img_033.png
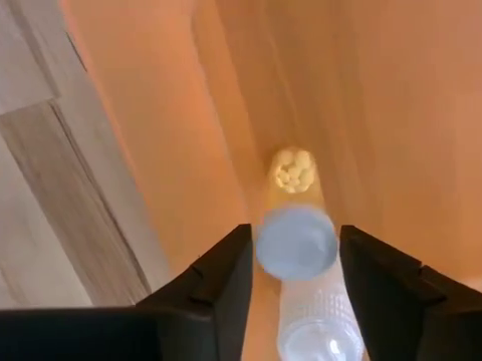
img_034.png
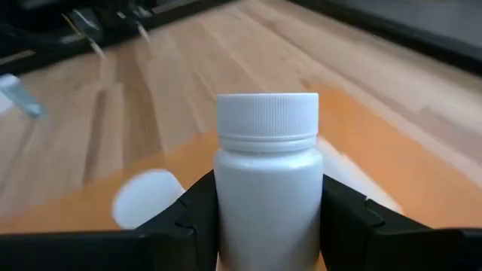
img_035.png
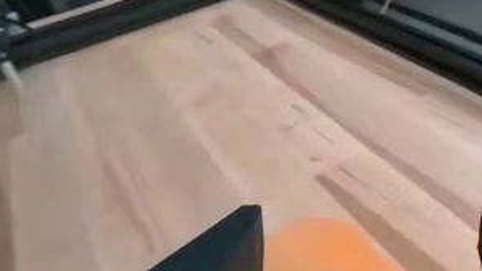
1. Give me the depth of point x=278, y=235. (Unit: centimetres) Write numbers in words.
twenty-eight centimetres
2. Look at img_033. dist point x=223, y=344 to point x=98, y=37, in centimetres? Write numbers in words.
twelve centimetres
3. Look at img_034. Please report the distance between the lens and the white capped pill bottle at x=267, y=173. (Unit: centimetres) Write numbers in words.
seven centimetres
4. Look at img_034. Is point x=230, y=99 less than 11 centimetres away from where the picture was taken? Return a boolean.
true
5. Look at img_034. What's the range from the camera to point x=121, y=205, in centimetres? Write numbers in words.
eleven centimetres
